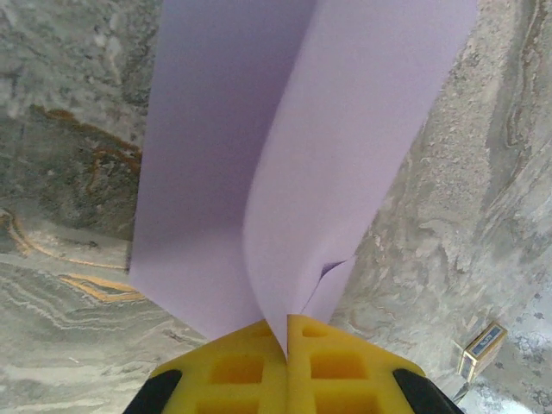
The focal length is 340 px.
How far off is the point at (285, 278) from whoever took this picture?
135 millimetres
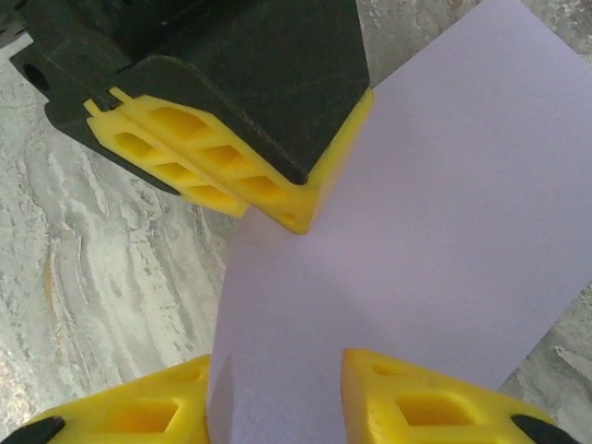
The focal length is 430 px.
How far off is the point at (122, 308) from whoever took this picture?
145 millimetres
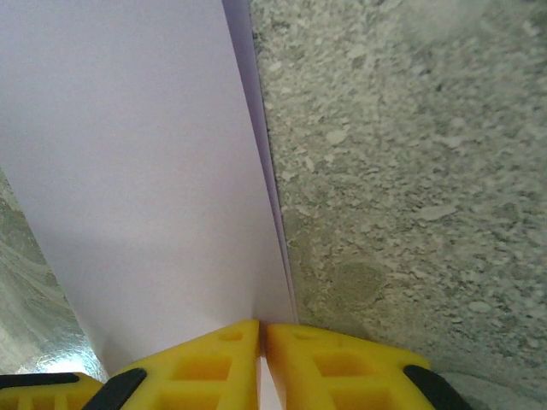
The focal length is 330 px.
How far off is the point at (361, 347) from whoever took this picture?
71 millimetres
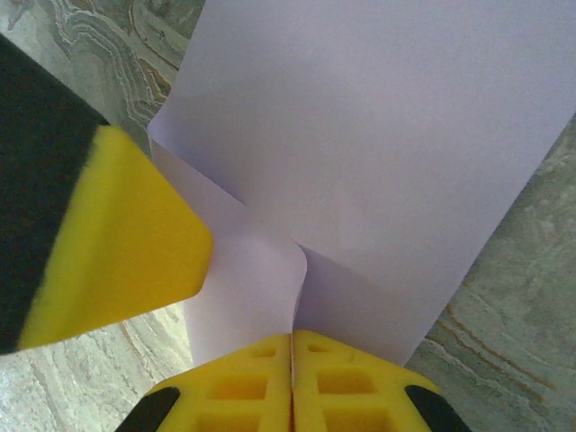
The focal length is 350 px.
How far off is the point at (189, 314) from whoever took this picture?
110 millimetres
